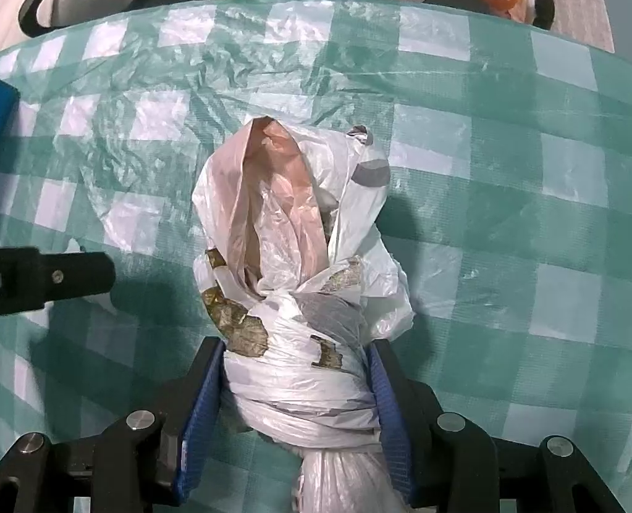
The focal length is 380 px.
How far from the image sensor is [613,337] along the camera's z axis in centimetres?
12.8

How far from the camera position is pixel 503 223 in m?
0.14

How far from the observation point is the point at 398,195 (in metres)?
0.15

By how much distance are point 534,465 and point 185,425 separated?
0.08 m

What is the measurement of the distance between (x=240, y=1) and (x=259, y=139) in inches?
5.13

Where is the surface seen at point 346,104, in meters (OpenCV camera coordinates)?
(0.014, -0.068, 0.162)

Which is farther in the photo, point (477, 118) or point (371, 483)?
point (477, 118)

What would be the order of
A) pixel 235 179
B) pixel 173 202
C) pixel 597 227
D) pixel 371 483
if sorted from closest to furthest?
1. pixel 371 483
2. pixel 235 179
3. pixel 597 227
4. pixel 173 202

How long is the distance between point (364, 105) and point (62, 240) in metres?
0.18

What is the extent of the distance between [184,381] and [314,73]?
0.477 ft

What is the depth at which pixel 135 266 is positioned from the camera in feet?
0.57

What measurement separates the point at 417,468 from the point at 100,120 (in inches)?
8.99

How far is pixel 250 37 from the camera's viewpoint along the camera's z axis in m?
0.17

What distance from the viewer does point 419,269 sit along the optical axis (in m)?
0.15

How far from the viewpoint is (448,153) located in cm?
15.1

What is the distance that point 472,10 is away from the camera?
0.23 metres

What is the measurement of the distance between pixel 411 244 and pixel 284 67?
10.3 cm

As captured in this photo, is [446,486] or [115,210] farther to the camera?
[115,210]

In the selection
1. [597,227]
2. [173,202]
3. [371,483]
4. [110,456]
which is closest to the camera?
[110,456]

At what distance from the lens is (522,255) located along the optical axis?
141 mm

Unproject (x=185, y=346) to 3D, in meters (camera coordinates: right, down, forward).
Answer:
(-0.059, 0.041, 0.164)

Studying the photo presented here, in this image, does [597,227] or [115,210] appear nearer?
[597,227]

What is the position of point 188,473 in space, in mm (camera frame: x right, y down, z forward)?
(-25, 44, 64)
